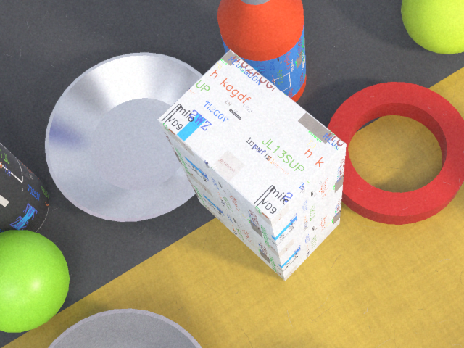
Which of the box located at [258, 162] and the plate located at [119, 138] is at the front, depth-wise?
box

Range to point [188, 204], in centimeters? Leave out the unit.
59.2

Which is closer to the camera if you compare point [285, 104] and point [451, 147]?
point [285, 104]

